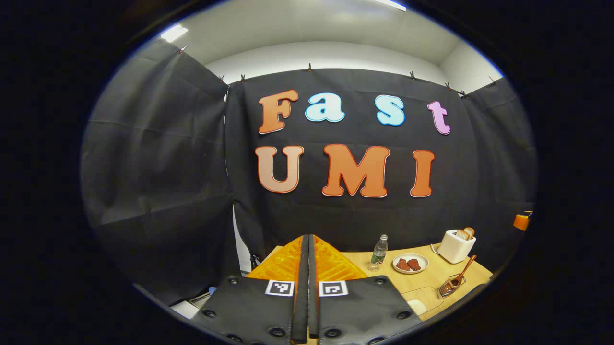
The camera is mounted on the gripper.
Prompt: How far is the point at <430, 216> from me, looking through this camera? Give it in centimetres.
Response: 69

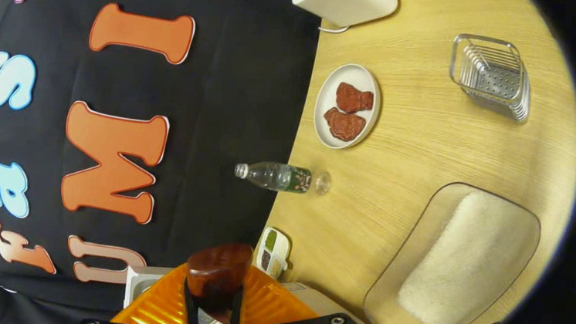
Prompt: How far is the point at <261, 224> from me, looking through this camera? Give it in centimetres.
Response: 84

